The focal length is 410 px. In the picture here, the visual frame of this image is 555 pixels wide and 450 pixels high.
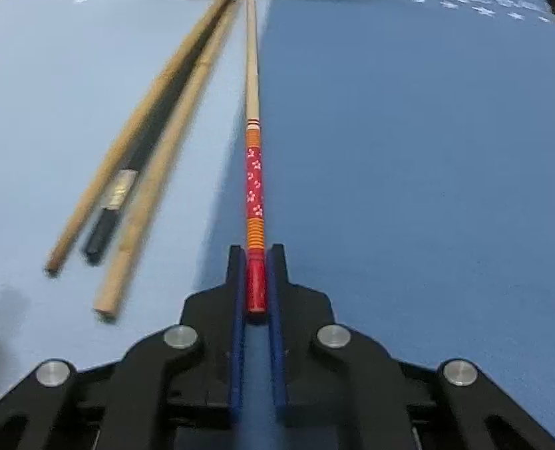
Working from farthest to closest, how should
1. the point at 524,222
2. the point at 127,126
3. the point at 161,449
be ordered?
1. the point at 127,126
2. the point at 524,222
3. the point at 161,449

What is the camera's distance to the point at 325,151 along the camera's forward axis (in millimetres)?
170

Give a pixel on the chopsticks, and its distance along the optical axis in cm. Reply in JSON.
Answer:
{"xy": [147, 137], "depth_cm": 17.1}

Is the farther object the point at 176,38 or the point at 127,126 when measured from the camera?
the point at 176,38

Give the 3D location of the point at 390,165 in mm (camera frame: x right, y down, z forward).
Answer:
(47, -24, 165)

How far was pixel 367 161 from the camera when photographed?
166mm

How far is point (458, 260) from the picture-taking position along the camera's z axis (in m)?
0.137

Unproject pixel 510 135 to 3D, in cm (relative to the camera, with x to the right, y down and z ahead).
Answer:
(11.6, -4.0, 17.5)

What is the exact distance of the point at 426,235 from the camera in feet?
0.471

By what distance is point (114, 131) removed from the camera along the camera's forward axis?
181mm

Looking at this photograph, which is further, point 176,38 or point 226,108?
point 176,38

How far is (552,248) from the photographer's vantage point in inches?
5.38

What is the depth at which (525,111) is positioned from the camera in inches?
7.31

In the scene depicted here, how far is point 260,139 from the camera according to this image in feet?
0.574

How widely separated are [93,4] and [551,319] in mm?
370

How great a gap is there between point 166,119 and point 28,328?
0.367 feet

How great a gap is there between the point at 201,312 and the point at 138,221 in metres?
0.064

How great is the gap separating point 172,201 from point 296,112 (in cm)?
7.3
